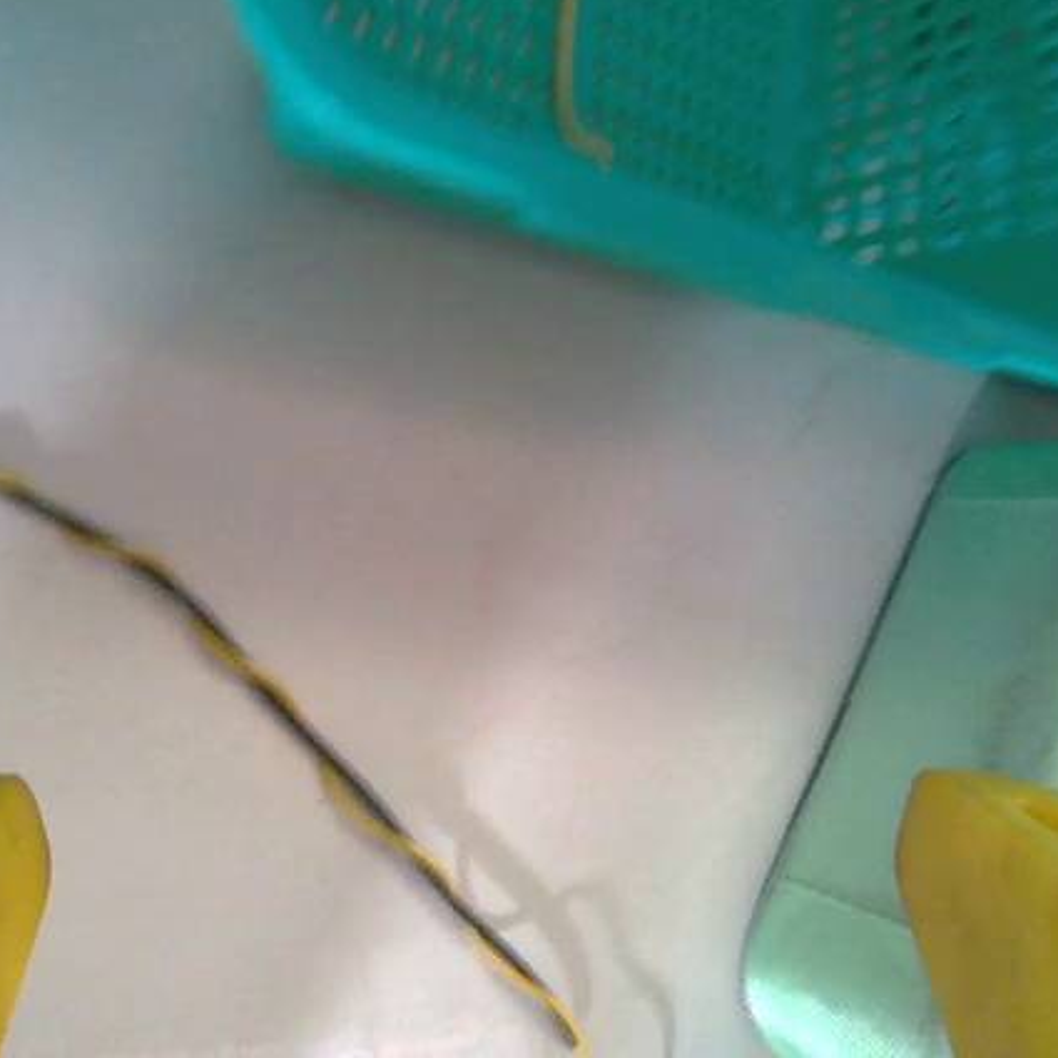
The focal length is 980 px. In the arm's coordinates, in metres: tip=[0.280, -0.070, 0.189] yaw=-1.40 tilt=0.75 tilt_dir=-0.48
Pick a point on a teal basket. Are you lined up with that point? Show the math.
Teal basket: at (909, 100)
Spot straight below the gripper: (135, 680)
Gap right in the picture ≈ 0.239 m
Gap up in the picture ≈ 0.182 m
Picture right, in the arm's axes = (cos(yaw), sin(yaw)) = (cos(-1.40), sin(-1.40)) = (0.170, -0.985)
Picture up, in the arm's axes = (-sin(yaw), cos(yaw)) = (0.985, 0.170)
Move = gap right · picture right + gap up · picture up = 0.239 · (0.170, -0.985) + 0.182 · (0.985, 0.170) = (0.220, -0.204) m
Target = tip + move = (0.280, -0.070) + (0.220, -0.204) = (0.500, -0.274) m
Length of the move = √(0.220² + (-0.204)²) = 0.300 m
Lined up (within 0.02 m)? 0.300 ≥ 0.02, so no
